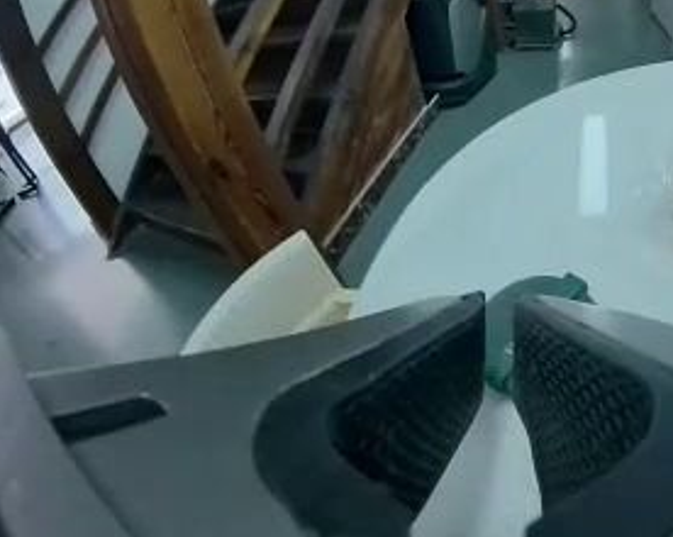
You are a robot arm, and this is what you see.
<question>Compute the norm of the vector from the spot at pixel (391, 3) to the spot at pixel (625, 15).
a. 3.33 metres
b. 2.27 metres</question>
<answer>b. 2.27 metres</answer>
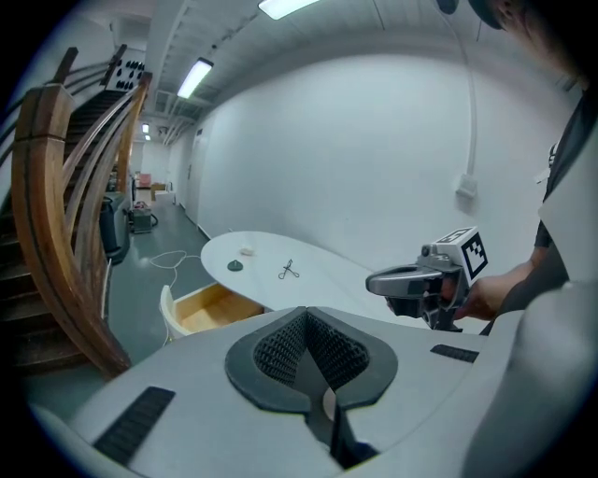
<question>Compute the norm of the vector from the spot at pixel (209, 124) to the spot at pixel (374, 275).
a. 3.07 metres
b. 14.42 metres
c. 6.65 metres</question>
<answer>a. 3.07 metres</answer>
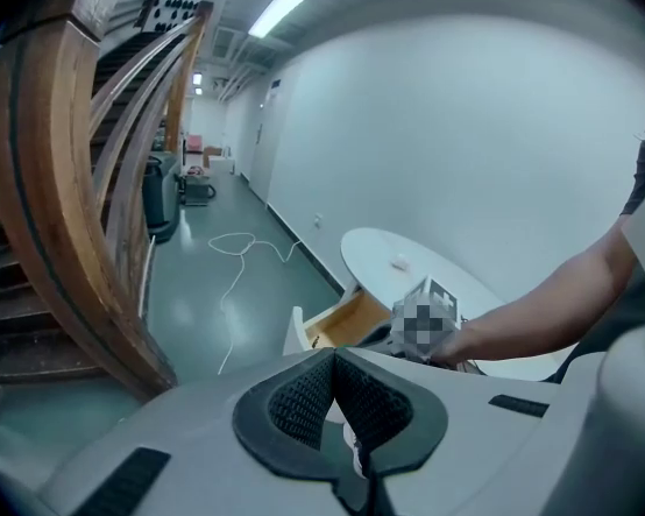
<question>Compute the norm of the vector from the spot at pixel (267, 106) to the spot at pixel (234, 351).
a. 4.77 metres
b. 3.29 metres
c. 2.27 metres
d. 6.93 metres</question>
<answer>b. 3.29 metres</answer>
